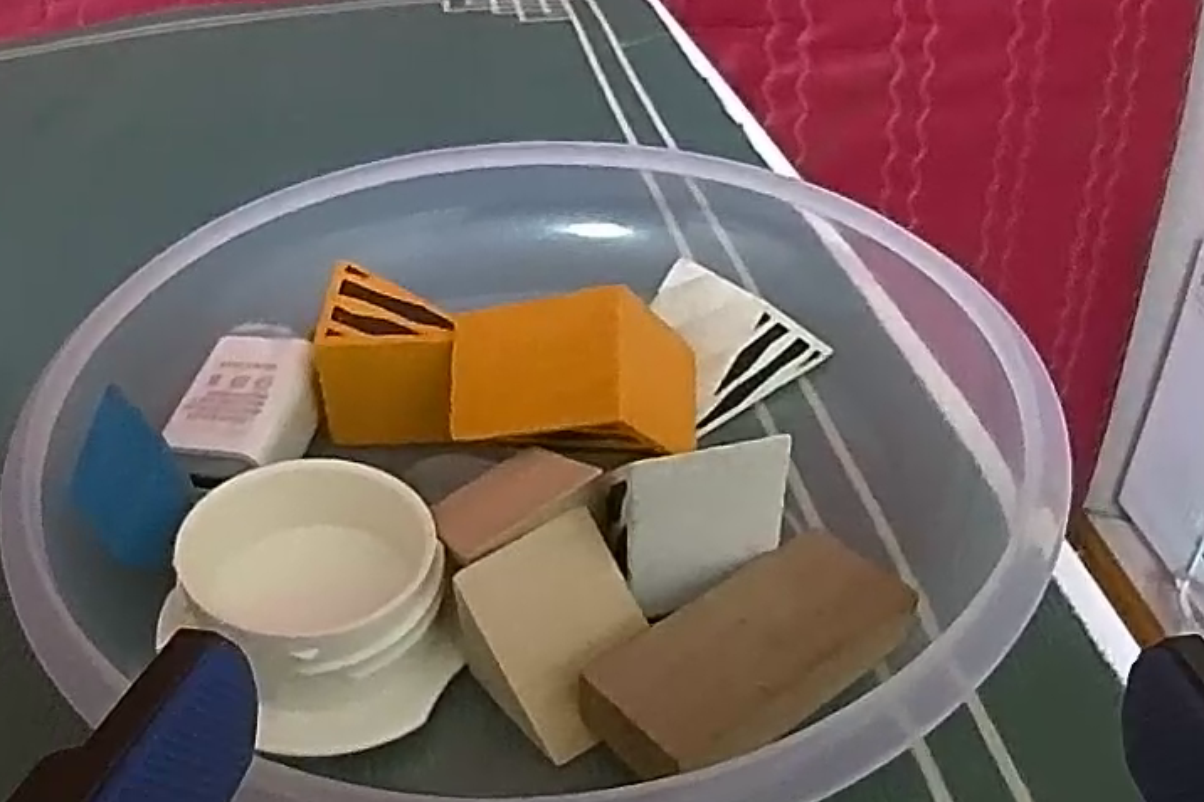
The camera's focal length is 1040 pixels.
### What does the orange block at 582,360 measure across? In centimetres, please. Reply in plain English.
Maybe 3.0 cm.

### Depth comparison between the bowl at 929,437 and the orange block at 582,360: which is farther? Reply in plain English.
My answer is the bowl.

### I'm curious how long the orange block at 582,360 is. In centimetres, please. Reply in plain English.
close to 5.4 cm

